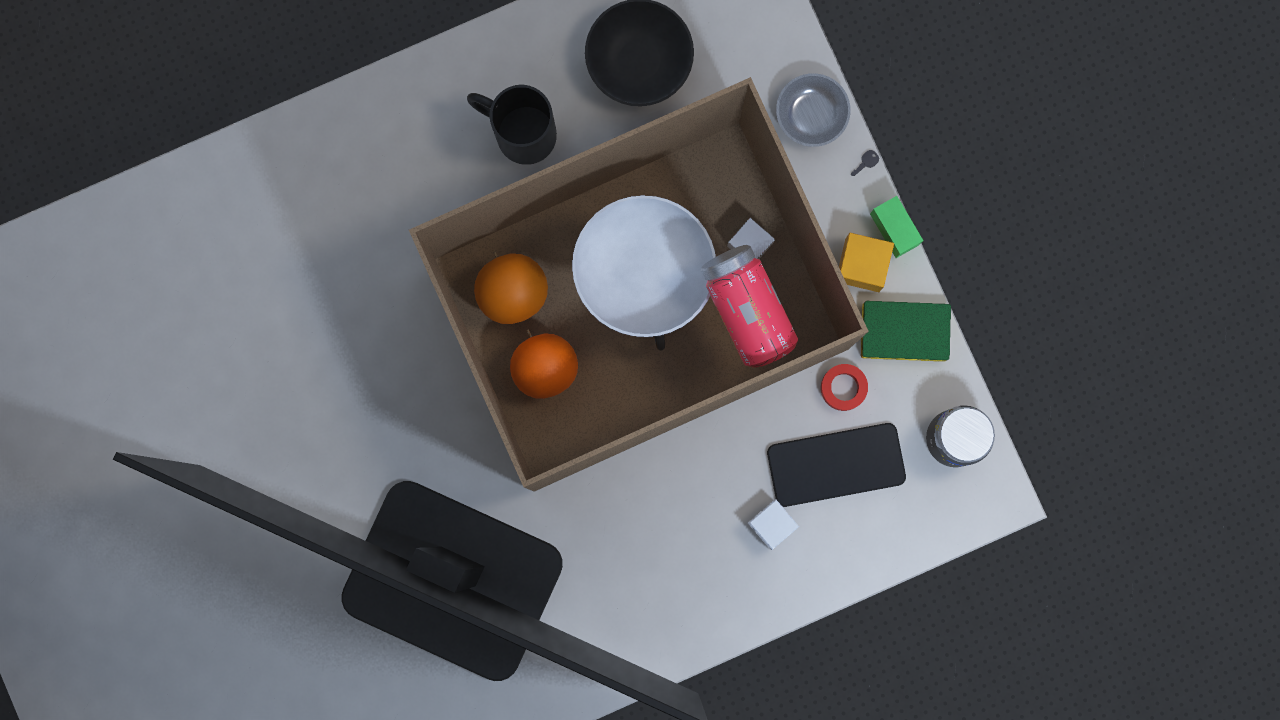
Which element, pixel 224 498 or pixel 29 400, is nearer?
pixel 224 498

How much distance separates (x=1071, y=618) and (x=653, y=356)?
1.102 m

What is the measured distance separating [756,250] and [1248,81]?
125.3cm

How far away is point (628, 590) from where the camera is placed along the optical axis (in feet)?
7.946

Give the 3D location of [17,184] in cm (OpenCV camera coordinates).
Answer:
(-97.5, -27.5, 329.5)

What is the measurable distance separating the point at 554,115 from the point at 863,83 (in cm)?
96.3

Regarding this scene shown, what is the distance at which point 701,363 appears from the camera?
96.09 inches

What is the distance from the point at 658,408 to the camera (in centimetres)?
243.6

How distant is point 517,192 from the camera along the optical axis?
227.2 centimetres

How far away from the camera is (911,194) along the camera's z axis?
329.1 cm

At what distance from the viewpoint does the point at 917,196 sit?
3291mm

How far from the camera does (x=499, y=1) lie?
331.8cm

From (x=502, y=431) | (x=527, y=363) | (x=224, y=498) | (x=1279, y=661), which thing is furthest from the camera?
(x=1279, y=661)

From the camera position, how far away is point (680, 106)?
2.469 m

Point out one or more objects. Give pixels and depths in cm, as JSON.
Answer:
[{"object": "jar", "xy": [749, 307], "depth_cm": 223.9}, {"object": "phone", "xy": [836, 464], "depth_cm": 242.5}]

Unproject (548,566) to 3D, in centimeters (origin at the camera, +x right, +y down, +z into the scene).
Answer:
(-10.5, 23.7, 241.4)

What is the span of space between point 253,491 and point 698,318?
545mm
